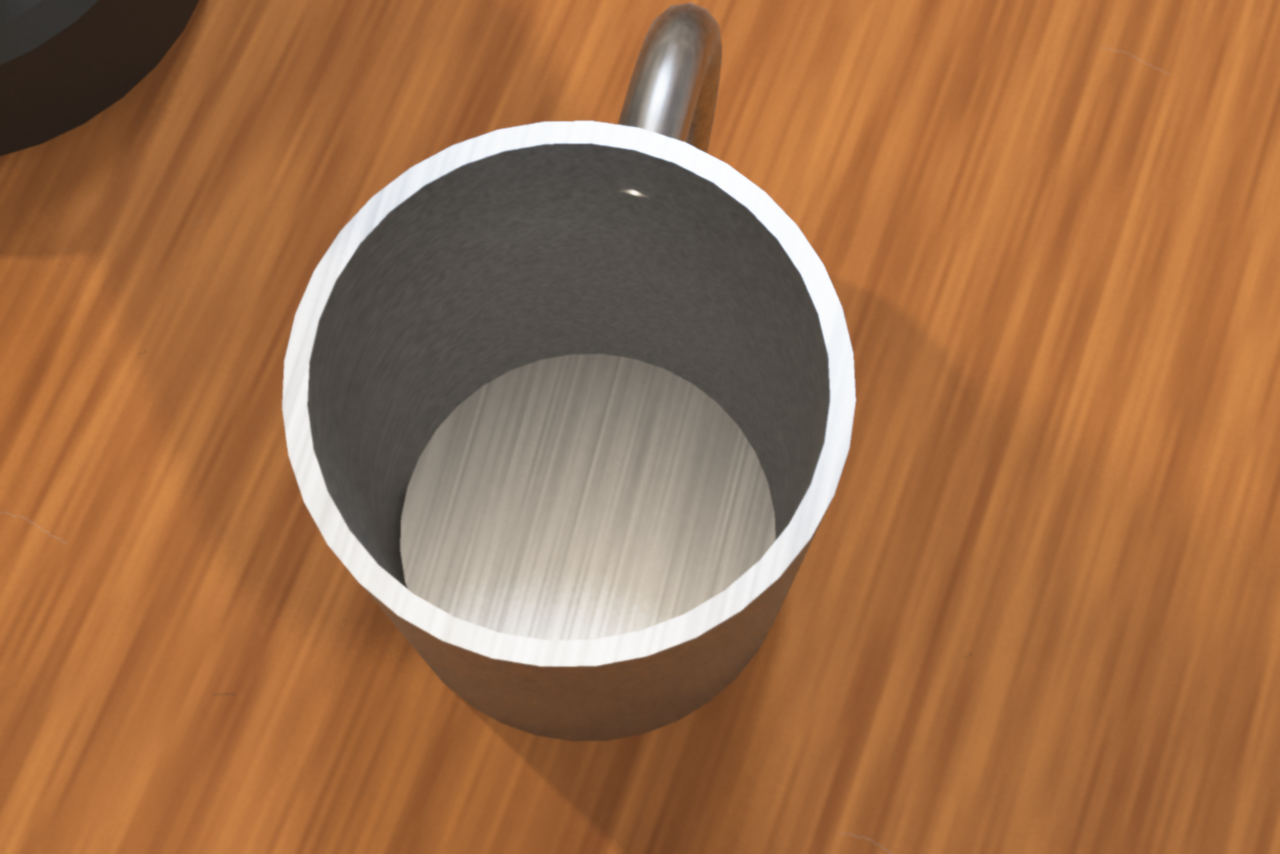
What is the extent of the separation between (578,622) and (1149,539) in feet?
0.33

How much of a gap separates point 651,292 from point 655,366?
35 mm

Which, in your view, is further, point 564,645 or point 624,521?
point 624,521

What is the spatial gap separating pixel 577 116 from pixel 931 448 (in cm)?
9.0

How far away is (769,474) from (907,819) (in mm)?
61

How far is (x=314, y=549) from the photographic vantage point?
28.5cm

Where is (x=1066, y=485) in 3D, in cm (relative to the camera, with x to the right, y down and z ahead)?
(7.4, 1.0, 28.8)

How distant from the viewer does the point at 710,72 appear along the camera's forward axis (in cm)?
25.2

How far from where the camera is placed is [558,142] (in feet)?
0.69

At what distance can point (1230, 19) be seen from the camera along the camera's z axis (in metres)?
0.31

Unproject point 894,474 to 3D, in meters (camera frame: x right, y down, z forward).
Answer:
(0.044, 0.008, 0.289)

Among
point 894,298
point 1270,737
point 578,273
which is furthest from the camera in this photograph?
point 894,298

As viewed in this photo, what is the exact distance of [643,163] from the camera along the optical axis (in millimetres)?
214

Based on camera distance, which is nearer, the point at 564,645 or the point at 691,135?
the point at 564,645

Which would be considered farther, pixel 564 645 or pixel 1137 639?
pixel 1137 639

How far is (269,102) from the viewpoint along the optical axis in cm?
30.9

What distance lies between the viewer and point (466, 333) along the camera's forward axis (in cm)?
26.3

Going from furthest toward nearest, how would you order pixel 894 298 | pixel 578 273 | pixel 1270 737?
1. pixel 894 298
2. pixel 1270 737
3. pixel 578 273

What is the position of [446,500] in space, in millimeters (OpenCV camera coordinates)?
(-33, 13, 283)

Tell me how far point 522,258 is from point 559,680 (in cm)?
7.0

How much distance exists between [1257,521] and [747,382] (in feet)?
0.31

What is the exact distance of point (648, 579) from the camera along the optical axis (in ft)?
0.92

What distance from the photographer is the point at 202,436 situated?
291 millimetres
